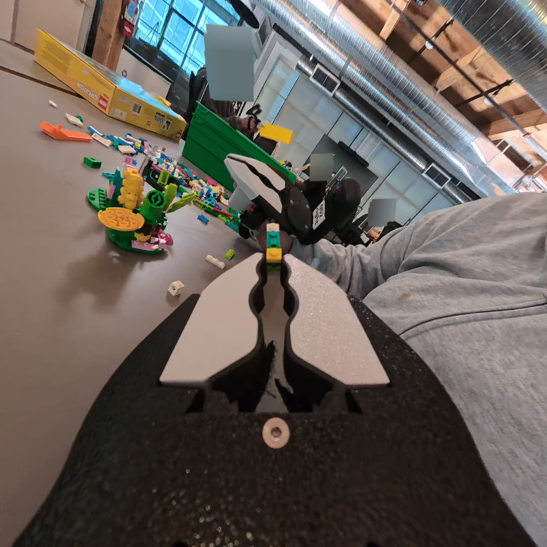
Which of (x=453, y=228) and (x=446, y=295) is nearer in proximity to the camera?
(x=446, y=295)

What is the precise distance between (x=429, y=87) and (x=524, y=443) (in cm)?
533.1

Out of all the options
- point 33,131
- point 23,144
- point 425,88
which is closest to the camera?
point 23,144

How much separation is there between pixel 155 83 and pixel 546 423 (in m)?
5.064

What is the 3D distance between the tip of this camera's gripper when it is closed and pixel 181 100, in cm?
521.7

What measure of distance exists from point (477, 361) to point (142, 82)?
4996 millimetres

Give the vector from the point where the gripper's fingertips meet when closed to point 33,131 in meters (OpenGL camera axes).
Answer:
(-0.285, 0.159, -0.129)

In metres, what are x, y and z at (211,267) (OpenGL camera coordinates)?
(-0.074, 0.008, -0.274)

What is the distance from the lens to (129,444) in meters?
0.051

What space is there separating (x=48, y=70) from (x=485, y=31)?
3.164 metres

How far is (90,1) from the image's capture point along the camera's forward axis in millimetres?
3366

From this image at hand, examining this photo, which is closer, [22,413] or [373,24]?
[22,413]

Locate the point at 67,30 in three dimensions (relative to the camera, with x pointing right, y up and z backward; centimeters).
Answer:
(-298.9, 352.5, -332.3)

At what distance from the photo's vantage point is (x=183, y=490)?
0.042 metres

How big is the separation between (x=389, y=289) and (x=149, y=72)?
16.002ft

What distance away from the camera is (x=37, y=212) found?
18.3 centimetres

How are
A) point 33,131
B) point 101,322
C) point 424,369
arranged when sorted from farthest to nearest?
point 33,131 → point 101,322 → point 424,369

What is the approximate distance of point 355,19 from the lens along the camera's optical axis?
3.533m

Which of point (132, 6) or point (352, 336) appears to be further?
point (132, 6)

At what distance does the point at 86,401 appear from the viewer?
11.2 cm

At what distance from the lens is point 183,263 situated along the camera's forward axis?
24.7cm

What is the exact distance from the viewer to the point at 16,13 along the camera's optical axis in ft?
9.216

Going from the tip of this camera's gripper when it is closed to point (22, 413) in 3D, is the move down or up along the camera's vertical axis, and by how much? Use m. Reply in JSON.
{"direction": "down", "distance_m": 0.068}

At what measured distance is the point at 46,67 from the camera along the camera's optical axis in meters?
0.481

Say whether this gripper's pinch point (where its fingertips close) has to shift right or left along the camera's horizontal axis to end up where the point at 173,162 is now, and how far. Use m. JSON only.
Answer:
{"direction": "left", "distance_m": 0.203}

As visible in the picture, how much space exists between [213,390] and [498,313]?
265 mm

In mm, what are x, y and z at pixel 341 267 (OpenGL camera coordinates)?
(136, 11, -456)
